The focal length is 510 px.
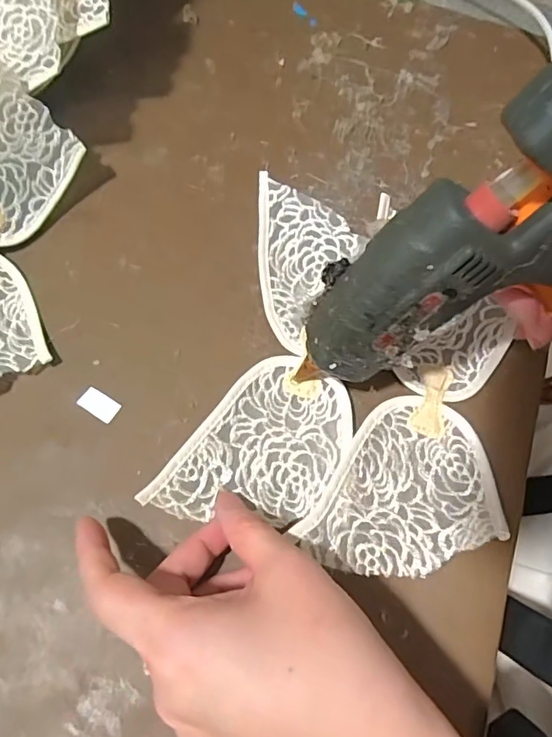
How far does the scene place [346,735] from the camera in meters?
0.16

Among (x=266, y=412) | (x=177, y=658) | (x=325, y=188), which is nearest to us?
(x=177, y=658)

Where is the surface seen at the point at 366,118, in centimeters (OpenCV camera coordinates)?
(6.7, -18.7, 38.4)

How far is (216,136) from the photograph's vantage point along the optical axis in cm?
37.5

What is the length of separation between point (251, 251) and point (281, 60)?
0.19 meters

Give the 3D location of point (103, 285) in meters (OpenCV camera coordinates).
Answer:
(-0.107, -0.052, 0.319)

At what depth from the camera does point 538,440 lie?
0.43 metres

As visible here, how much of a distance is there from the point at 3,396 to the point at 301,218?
0.21 m

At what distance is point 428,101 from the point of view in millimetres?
401

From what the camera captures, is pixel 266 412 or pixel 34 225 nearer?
pixel 266 412

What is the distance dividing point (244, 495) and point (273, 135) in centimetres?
26.1

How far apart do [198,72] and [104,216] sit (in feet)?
0.51

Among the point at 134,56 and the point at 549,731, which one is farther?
the point at 134,56

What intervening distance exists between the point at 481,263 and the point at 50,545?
0.785ft

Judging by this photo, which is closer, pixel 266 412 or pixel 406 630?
pixel 406 630

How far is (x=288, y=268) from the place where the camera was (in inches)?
12.85

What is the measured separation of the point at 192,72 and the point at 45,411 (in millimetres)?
288

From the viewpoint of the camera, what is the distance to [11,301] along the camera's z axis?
308 millimetres

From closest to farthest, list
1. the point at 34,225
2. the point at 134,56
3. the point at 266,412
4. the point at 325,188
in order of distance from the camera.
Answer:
the point at 266,412, the point at 34,225, the point at 325,188, the point at 134,56

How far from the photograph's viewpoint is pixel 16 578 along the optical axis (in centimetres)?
24.9

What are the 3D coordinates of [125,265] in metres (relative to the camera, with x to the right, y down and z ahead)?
(-0.095, -0.065, 0.325)

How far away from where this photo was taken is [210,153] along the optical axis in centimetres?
36.8

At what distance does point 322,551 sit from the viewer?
23.6 cm
